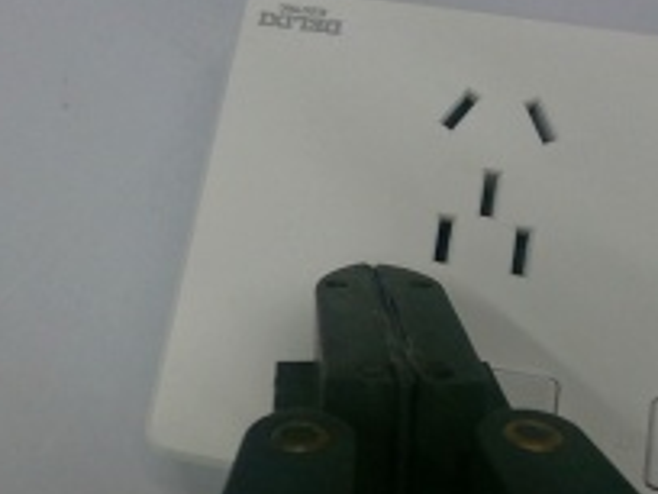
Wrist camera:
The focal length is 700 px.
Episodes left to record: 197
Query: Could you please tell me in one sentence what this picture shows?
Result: A dark gripper with its jaws together is in front of a white panel with power socket slots.
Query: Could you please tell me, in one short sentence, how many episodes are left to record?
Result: There are 197 episodes left to record.
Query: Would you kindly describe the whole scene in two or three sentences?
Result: A white panel with several dark socket slots and upside-down lettering near its top left corner sits against a plain pale greyish surface. A dark gripper reaches in from the bottom edge, with its two jaws held together. The image is slightly blurry and dimly lit.
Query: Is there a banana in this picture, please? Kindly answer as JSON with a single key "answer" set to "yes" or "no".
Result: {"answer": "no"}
Query: Relative to the white rigid plastic power strip at (x=633, y=221), how far back does the surface at (x=88, y=195) sit? Roughly is fine.
Result: approximately 3 cm
